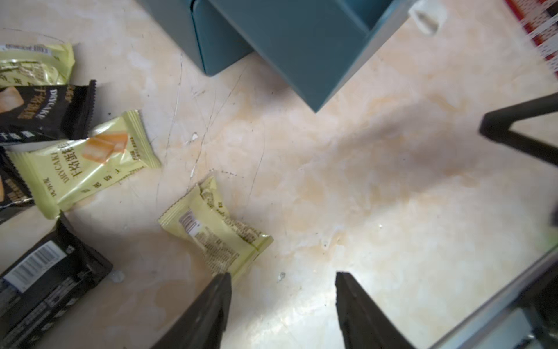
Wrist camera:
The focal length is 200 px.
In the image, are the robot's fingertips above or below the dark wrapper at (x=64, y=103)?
In the image, the robot's fingertips are below the dark wrapper at (x=64, y=103).
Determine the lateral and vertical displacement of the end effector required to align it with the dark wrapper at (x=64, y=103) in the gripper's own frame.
Aligning the claw with the dark wrapper at (x=64, y=103) in the tool frame takes 16.4 centimeters left and 6.5 centimeters up.
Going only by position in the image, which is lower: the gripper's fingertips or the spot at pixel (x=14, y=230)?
The gripper's fingertips are lower in the image.
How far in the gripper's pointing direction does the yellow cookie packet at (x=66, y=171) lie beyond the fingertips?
Estimated 6.6 centimeters.
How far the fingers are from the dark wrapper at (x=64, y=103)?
19.9 centimeters, roughly.
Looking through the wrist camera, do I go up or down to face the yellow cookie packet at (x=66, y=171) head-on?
Shift up, then it points at the yellow cookie packet at (x=66, y=171).
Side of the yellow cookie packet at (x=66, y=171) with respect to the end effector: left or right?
For the yellow cookie packet at (x=66, y=171), it's left.
